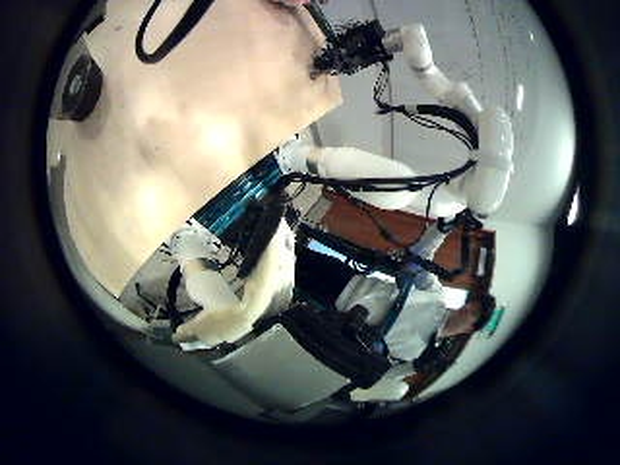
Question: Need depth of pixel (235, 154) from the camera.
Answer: about 359 mm

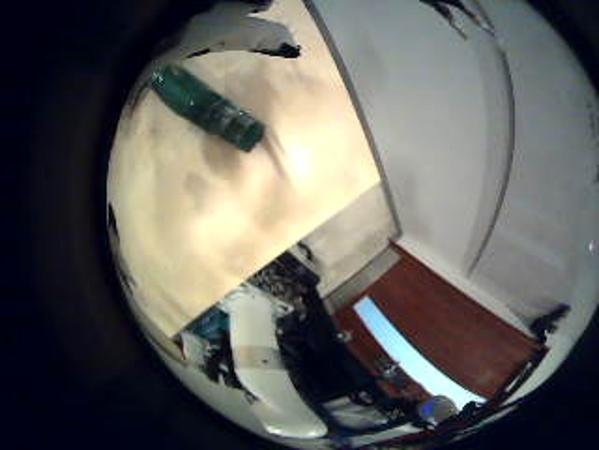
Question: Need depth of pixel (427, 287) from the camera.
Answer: about 1020 mm

